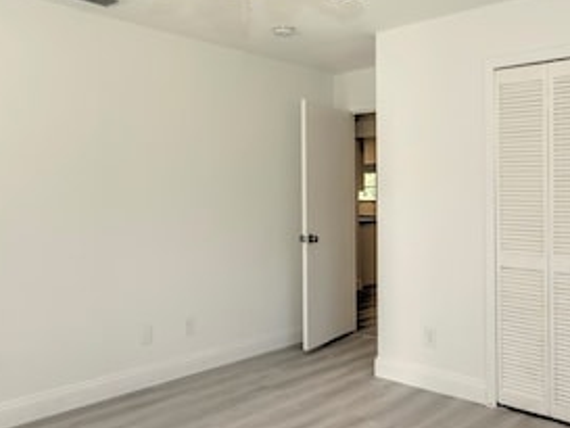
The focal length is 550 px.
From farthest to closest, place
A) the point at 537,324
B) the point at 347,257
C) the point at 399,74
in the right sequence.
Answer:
1. the point at 347,257
2. the point at 399,74
3. the point at 537,324

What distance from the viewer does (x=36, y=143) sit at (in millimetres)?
3341

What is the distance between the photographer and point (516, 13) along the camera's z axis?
3149 millimetres

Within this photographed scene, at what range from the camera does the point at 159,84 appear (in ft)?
12.8

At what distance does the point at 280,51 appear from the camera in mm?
4381

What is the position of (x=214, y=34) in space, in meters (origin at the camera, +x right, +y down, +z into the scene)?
(-0.50, -1.32, 3.97)

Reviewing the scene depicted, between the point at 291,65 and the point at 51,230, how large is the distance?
247 cm

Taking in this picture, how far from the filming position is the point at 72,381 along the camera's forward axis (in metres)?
3.54

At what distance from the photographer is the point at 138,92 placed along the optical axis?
12.5 feet

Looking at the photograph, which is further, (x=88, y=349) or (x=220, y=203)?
(x=220, y=203)

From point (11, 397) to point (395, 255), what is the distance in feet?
8.32

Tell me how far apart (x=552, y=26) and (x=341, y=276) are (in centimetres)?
271

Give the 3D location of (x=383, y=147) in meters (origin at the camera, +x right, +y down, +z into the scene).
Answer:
(0.72, -0.49, 3.90)

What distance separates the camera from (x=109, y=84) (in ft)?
12.0

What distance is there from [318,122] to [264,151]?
1.71ft

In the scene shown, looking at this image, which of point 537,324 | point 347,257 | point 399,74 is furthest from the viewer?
point 347,257

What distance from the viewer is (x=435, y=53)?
11.6ft

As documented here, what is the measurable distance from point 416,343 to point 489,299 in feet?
2.13

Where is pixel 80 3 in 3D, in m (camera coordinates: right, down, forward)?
(-1.23, -1.29, 3.35)

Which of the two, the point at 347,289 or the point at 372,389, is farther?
the point at 347,289

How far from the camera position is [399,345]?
3858 millimetres

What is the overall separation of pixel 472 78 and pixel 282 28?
1329 mm

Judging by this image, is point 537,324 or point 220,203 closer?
point 537,324
